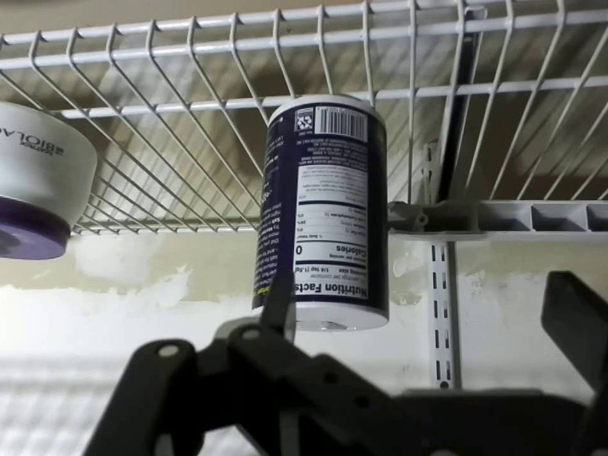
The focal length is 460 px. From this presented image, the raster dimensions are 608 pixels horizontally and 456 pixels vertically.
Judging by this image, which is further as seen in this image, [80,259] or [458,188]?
[80,259]

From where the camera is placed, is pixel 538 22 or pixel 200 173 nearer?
pixel 538 22

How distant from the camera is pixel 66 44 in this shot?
0.29 meters

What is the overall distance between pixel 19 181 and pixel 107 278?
304 millimetres

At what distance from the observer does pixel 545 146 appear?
34.2 centimetres

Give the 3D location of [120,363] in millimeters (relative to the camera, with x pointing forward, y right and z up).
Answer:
(558, -213, -158)

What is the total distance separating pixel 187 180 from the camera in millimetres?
448

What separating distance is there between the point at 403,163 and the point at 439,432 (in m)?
0.33

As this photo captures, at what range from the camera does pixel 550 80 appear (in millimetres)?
274

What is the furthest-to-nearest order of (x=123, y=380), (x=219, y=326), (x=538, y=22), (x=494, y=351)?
(x=219, y=326), (x=494, y=351), (x=538, y=22), (x=123, y=380)

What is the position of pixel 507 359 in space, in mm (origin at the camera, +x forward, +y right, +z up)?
(463, 209, -135)

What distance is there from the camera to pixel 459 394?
0.311ft

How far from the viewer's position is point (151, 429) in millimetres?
85

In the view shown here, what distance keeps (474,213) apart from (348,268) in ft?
0.72

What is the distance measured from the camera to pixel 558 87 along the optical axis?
278 millimetres

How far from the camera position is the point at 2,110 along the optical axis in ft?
1.04

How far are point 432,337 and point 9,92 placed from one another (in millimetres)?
418
